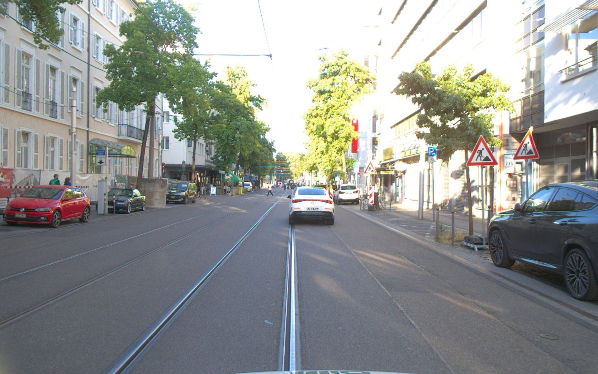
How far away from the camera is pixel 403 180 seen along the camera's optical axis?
42.4 m

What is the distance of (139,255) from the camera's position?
35.3 ft

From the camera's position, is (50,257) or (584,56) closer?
(50,257)

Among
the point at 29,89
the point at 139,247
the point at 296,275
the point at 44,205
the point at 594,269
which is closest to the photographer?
the point at 594,269

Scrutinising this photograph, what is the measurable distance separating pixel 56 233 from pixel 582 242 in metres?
14.4

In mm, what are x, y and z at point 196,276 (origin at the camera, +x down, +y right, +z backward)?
(1455, -1770, -8304)

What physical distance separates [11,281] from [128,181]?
111 ft

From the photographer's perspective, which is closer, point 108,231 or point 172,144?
point 108,231

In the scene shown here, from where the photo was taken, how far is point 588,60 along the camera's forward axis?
17745 mm

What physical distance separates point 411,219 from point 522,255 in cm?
1363

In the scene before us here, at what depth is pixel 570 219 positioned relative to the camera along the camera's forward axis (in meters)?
7.84

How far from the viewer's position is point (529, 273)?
945 centimetres

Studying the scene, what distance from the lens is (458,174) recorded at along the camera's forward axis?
1154 inches

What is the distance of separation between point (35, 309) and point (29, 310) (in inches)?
3.5

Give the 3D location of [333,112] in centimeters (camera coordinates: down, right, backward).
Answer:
(-675, 295, -4989)

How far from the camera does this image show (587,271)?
7411mm

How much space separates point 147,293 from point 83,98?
98.7ft

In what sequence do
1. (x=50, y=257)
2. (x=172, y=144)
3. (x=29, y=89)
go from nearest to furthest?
1. (x=50, y=257)
2. (x=29, y=89)
3. (x=172, y=144)

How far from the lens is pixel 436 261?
35.1 feet

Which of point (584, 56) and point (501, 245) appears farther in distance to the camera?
point (584, 56)

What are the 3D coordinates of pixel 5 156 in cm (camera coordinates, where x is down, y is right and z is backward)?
(-127, -1447, -2439)

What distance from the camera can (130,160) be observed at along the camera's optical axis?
4316 centimetres

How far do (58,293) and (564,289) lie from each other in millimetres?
7670
